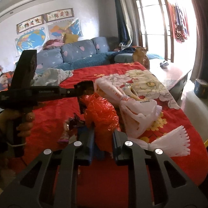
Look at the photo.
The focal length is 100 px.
1. Which has more distance from the camera: the point at [136, 30] or the point at [94, 132]? Return JSON.
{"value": "point at [136, 30]"}
2. Is it the point at [69, 134] or the crinkly red plastic bag at [101, 112] that's farther from the camera? Return JSON.
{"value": "point at [69, 134]"}
3. Is distance camera to the point at [164, 55] smaller than 310 cm? Return JSON.
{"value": true}
4. What distance is the point at [106, 112] from the camera at? Answer in cm. A rough figure will do. Return JSON.
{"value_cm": 11}
5. For my depth test, please say which of the point at [118, 85] and the point at [158, 135] is the farther object. Return JSON.
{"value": "point at [118, 85]"}
6. How far would I have to move to get from the point at [136, 30] to the crinkly red plastic bag at [101, 112] in a straight line? Answer in cm. A rough figure will do. Return JSON.
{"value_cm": 296}
